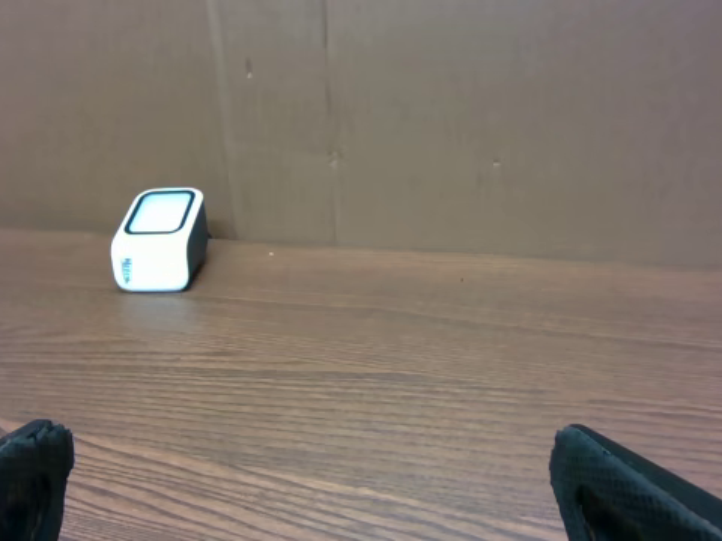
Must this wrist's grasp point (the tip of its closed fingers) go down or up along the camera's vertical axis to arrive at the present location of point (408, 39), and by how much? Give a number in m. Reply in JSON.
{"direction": "up", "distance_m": 0.287}

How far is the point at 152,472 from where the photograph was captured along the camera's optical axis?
31.6cm

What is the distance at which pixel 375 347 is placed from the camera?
0.444 metres

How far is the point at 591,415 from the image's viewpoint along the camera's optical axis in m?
0.366

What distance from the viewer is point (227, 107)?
613 mm

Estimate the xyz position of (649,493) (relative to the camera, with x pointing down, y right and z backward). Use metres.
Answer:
(0.032, 0.041, -0.073)

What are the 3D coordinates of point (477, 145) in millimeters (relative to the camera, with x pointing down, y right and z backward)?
(-144, 132, -570)

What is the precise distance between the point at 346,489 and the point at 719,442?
25.1cm

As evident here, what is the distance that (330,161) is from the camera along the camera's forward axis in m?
0.615

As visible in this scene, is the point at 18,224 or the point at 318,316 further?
the point at 18,224

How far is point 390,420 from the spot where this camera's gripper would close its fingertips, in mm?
280

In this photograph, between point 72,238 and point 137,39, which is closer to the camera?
point 137,39

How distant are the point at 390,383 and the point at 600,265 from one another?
33.2 centimetres

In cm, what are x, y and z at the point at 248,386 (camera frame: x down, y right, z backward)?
(9.6, -9.3, -39.7)

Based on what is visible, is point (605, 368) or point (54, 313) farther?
point (54, 313)

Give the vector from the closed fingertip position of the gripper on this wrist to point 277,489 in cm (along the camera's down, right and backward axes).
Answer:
(10.5, -4.5, -21.2)

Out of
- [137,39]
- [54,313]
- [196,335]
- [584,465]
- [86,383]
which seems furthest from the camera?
[137,39]

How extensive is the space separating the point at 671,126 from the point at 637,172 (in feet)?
0.172

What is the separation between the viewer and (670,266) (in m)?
0.584

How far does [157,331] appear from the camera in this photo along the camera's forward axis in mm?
471

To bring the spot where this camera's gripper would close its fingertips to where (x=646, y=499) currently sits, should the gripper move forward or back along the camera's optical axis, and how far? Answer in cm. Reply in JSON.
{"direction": "back", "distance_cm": 2.1}

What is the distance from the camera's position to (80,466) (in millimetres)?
319

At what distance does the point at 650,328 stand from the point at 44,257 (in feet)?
2.413

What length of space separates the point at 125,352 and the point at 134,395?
7.0 cm

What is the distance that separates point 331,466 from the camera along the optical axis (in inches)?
12.71

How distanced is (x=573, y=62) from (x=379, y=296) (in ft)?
1.028

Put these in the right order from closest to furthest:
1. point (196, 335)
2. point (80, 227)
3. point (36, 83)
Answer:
point (196, 335) → point (36, 83) → point (80, 227)
